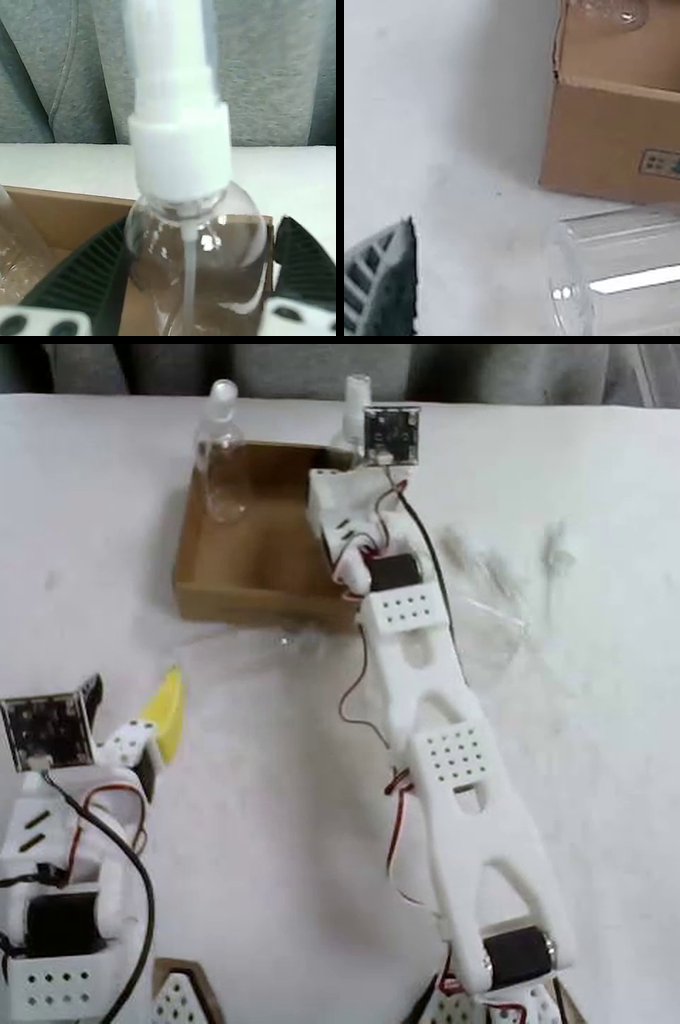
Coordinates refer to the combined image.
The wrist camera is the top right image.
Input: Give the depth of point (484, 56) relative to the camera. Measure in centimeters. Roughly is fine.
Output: About 35 centimeters.
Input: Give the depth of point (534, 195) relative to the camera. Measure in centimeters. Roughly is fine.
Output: About 30 centimeters.
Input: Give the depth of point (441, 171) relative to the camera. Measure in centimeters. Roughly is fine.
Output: About 30 centimeters.
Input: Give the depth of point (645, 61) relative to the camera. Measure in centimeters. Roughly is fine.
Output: About 37 centimeters.
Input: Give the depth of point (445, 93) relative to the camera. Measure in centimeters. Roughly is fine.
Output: About 33 centimeters.
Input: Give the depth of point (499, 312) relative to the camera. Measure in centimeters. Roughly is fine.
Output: About 26 centimeters.
